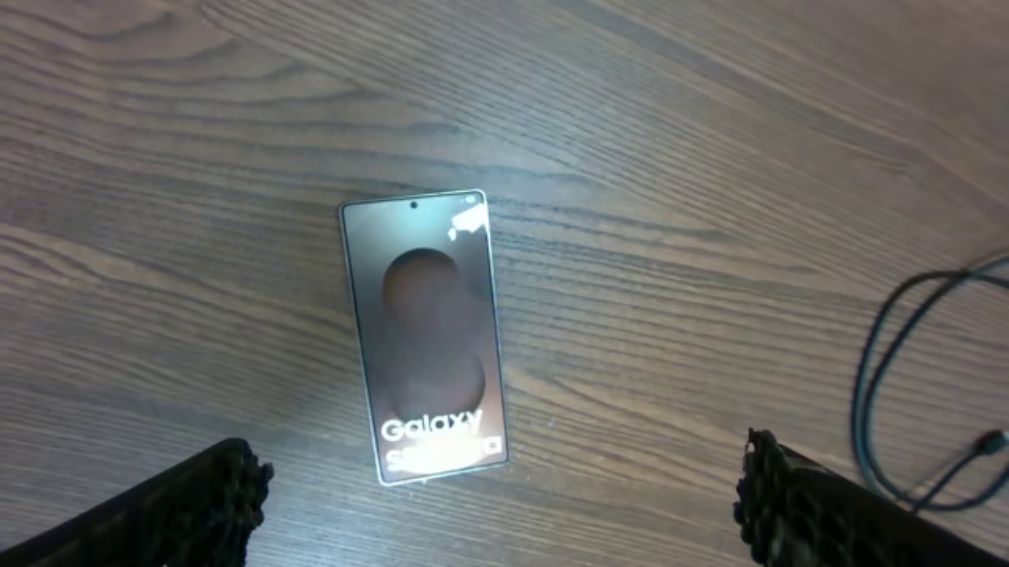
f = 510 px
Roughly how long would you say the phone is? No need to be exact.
16 cm

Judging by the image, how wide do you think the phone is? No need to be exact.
8 cm

